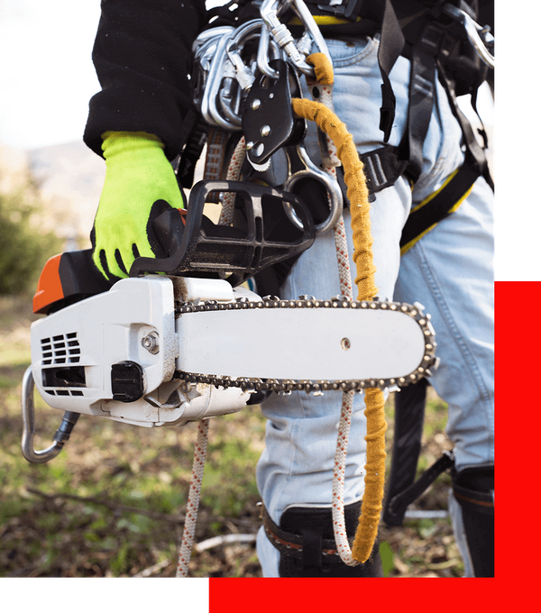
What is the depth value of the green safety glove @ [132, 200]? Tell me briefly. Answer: Roughly 34.8 inches.
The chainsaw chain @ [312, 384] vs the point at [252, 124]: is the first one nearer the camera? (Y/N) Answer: Y
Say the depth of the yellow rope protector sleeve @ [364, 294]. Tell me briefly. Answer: The yellow rope protector sleeve @ [364, 294] sits about 28.8 inches away.
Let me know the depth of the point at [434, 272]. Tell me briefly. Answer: I'd estimate 44.1 inches.
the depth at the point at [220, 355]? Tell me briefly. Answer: The camera is 30.4 inches from the point at [220, 355].
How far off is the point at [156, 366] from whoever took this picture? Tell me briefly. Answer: Estimated at 32.0 inches.
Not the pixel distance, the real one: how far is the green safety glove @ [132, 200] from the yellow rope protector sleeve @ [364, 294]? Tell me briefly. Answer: Roughly 13.4 inches in a straight line.
